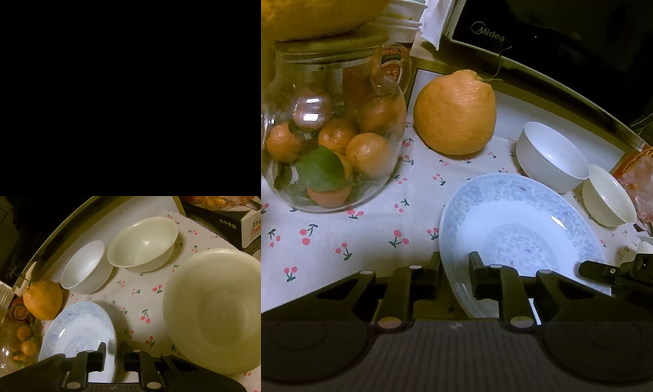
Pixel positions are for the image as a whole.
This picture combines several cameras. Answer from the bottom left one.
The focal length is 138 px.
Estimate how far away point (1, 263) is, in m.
0.21
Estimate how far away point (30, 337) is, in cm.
28.6
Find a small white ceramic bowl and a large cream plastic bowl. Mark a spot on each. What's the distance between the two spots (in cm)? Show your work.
Small white ceramic bowl: pixel (84, 268), depth: about 28.6 cm
Large cream plastic bowl: pixel (215, 310), depth: about 11.9 cm
Difference in the image plane: about 19.8 cm
Depth difference = 28.6 - 11.9 = 16.7 cm
Distance = sqrt(difference in the image plane^2 + depth difference^2) = sqrt(19.8^2 + 16.7^2) = 25.9 cm
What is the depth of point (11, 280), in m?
0.25
